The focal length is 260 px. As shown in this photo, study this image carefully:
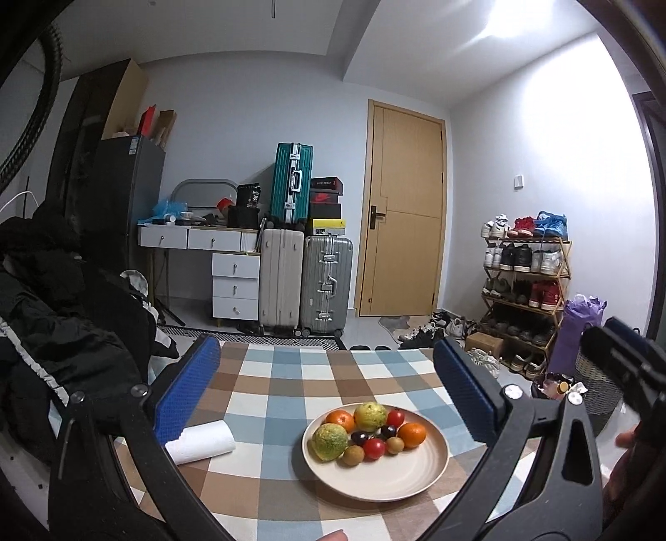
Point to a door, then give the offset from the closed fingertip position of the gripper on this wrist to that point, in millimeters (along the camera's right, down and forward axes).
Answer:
[401,212], offset (1007, -712, 3120)

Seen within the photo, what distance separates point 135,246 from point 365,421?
2601 mm

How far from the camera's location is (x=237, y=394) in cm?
50.7

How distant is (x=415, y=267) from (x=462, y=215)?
3.275ft

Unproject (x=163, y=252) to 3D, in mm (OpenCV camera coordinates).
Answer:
(-1908, -128, 2587)

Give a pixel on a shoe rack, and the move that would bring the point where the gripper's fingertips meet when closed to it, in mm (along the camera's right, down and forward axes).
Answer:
[524, 291], offset (1696, 203, 1565)

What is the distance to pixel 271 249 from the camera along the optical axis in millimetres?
2188

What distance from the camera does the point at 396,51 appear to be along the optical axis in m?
2.071

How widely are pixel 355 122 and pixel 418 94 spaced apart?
1149 millimetres

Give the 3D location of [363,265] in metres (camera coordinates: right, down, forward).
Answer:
(0.481, 0.025, 3.243)

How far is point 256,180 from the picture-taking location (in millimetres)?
2850

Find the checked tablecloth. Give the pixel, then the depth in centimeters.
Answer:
(291, 382), 59.5 centimeters

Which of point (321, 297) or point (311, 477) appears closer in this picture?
point (311, 477)

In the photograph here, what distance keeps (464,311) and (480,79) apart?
3077 mm

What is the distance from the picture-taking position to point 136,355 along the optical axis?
24.55 inches

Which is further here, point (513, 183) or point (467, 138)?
point (467, 138)

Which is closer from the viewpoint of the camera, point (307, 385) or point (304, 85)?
point (307, 385)

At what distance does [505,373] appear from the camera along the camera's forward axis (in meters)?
1.573

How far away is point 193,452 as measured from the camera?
0.905 feet

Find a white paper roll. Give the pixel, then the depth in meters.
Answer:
(202, 441), 0.296 meters

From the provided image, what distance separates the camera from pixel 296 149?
2187 millimetres

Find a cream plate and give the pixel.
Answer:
(386, 478)
